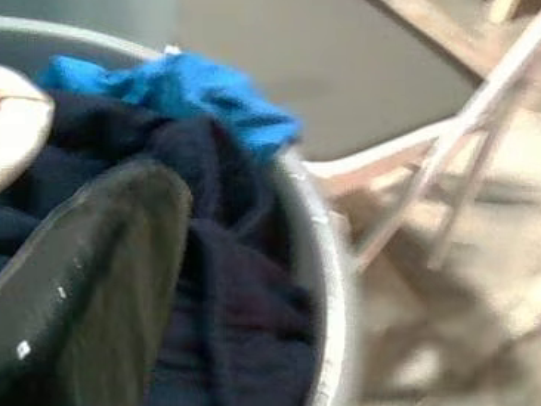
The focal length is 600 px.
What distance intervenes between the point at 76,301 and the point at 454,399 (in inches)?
36.49

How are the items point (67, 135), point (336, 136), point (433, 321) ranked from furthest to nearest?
point (433, 321), point (336, 136), point (67, 135)

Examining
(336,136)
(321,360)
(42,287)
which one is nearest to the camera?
(42,287)

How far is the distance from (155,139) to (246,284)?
90 mm

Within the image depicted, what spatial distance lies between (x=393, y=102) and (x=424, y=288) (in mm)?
463

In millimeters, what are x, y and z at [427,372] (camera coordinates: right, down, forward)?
(246, 264, 917)

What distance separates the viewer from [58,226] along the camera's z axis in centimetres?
7.6

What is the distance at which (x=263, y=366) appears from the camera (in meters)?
0.216

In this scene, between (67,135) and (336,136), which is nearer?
(67,135)

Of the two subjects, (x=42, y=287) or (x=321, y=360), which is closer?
(x=42, y=287)

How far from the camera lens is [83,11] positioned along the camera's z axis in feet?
1.389

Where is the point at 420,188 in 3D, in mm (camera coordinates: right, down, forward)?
(176, -17, 685)

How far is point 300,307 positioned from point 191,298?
49mm

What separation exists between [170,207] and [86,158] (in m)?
0.195

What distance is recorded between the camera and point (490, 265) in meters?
1.076

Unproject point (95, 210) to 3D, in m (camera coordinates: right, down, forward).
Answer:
(-0.022, 0.001, 0.078)

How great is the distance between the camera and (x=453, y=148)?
66.2 cm

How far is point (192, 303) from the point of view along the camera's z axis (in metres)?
0.221

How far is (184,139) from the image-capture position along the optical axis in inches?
10.88

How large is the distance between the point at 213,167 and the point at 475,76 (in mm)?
572

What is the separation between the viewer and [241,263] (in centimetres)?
23.7

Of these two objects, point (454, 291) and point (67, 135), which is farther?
point (454, 291)

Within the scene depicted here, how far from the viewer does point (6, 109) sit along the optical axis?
0.766ft
